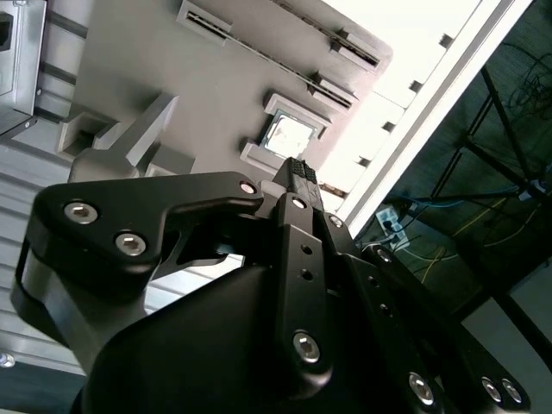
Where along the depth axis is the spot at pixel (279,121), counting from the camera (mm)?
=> Roughly 284 millimetres from the viewpoint.
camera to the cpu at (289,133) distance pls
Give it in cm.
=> Around 29.0 centimetres.
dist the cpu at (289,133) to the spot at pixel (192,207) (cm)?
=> They're about 20.9 centimetres apart.
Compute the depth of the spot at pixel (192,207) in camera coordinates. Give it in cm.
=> 9.3 centimetres or so.
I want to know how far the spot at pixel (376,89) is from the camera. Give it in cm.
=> 29.4 centimetres, roughly.
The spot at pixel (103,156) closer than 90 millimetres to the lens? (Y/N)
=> N
